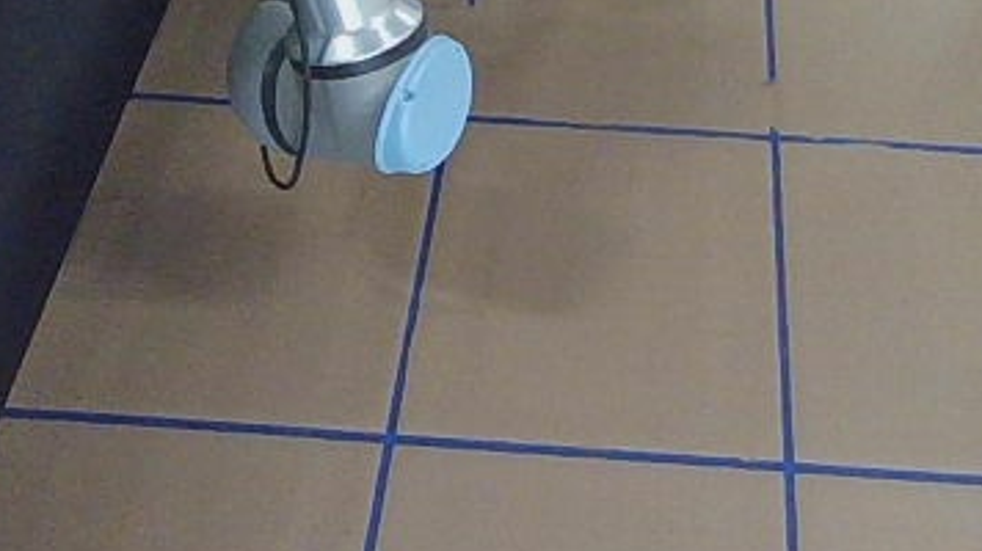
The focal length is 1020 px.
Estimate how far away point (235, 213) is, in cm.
117.9
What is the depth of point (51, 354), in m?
1.07
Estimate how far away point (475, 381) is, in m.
1.06
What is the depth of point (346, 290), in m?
1.12
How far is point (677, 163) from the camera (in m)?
1.22
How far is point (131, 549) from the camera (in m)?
0.96
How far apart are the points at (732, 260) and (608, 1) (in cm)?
41.3
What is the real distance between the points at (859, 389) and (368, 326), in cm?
52.1
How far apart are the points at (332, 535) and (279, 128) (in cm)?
40.2
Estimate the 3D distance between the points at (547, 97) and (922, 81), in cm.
47.6
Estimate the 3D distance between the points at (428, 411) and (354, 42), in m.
0.43
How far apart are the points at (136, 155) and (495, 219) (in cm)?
44.3
